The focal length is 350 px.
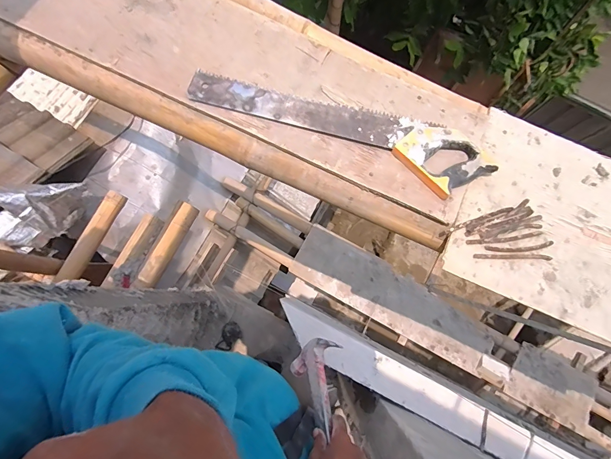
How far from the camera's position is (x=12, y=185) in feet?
5.284

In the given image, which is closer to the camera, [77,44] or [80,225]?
[77,44]

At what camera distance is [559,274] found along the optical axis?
1.834 feet

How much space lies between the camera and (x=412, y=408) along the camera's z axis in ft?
2.339

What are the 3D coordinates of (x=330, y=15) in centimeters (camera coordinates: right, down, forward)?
(16.3, -140.3, 227.4)

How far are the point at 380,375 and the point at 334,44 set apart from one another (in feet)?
2.230

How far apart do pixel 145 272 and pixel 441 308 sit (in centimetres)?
185.7

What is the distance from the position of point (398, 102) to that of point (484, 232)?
26.9 centimetres

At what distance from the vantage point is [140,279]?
1516 millimetres

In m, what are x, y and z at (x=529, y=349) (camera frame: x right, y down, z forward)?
(1.477, 0.787, 2.281)

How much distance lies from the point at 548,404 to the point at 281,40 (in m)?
2.598

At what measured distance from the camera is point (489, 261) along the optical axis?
0.558 metres

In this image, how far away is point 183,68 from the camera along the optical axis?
0.597m

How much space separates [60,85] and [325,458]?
270.2 centimetres

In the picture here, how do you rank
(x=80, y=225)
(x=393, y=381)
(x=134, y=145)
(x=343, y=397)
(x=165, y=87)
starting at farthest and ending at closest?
(x=134, y=145) → (x=80, y=225) → (x=343, y=397) → (x=393, y=381) → (x=165, y=87)

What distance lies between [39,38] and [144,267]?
1.077 meters

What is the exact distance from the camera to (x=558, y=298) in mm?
548

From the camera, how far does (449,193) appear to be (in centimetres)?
55.5

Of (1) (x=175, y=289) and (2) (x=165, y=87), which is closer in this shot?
(2) (x=165, y=87)

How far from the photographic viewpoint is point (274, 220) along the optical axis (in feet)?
8.539

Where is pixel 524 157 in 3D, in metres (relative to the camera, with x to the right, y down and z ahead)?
(0.389, -0.128, 0.614)

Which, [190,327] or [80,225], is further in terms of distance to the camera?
[80,225]

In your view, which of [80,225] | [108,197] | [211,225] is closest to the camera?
[108,197]
